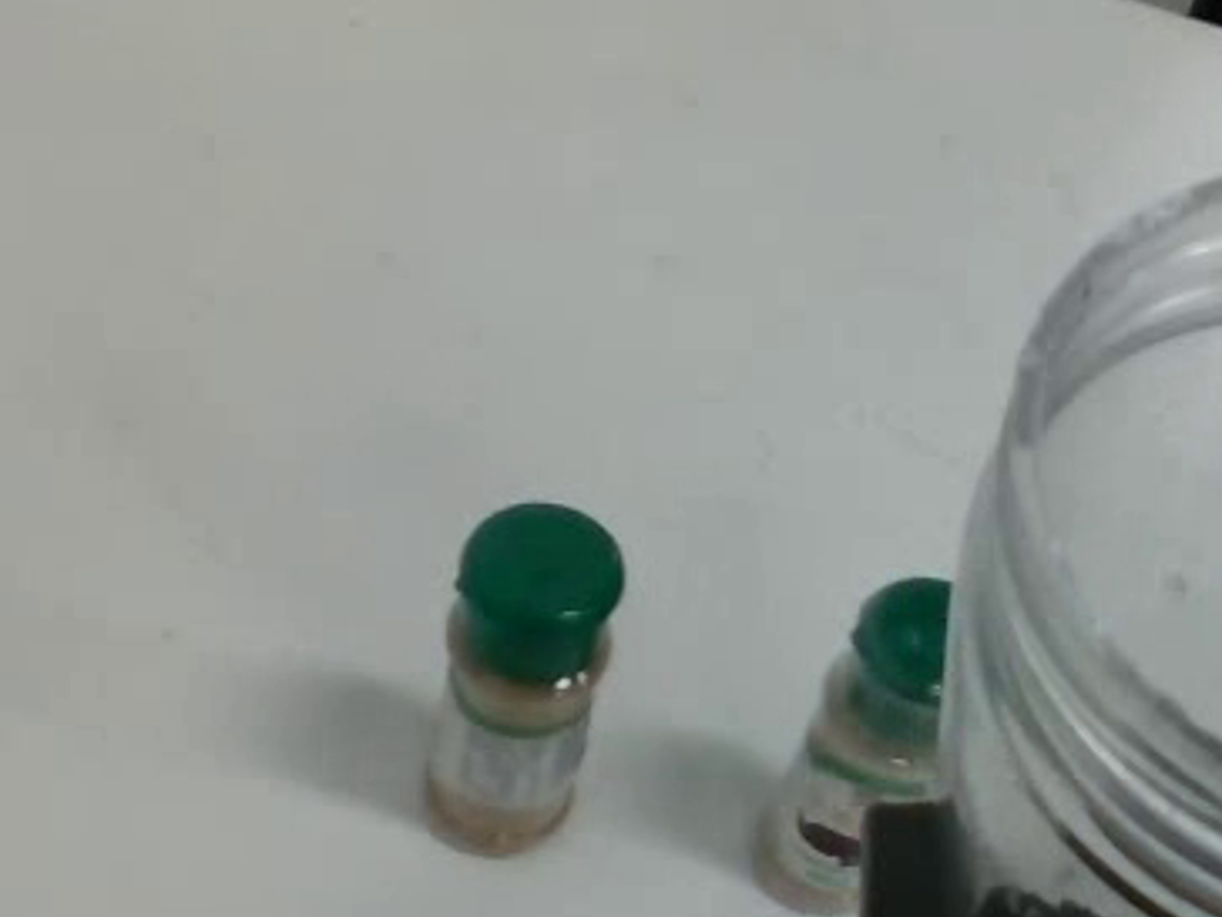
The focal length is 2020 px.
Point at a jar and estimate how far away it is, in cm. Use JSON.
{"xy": [545, 562], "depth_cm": 45.3}
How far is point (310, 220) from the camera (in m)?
0.630
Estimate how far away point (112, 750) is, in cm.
51.1
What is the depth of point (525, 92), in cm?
68.9
